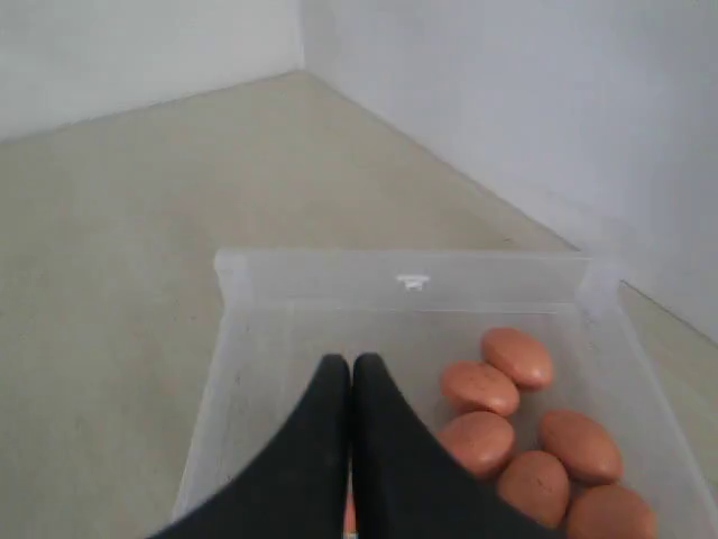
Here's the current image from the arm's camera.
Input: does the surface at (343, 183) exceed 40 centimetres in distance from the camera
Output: Yes.
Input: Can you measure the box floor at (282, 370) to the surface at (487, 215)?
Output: Best guess: 31.7 centimetres.
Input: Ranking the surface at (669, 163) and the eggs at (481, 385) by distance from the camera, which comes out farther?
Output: It's the surface at (669, 163).
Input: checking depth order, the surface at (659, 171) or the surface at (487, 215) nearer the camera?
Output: The nearer one is the surface at (659, 171).
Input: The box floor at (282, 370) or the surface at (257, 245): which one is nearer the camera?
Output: The box floor at (282, 370) is the nearer one.
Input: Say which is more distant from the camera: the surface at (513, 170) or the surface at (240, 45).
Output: The surface at (240, 45) is the farther one.
